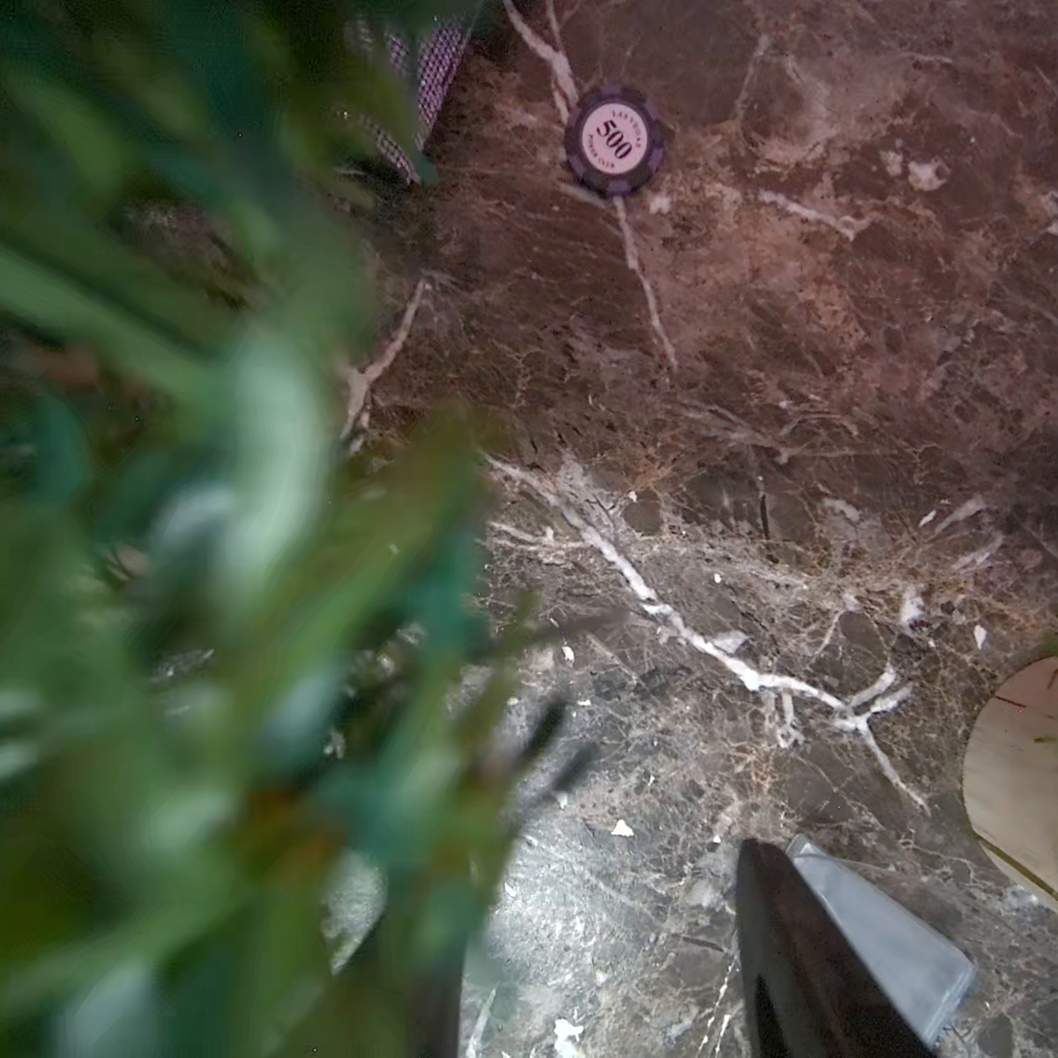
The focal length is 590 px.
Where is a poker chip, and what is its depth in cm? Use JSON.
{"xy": [615, 134], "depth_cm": 23.9}
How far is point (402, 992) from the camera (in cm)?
6.7
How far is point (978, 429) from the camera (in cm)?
24.4
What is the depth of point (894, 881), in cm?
24.3
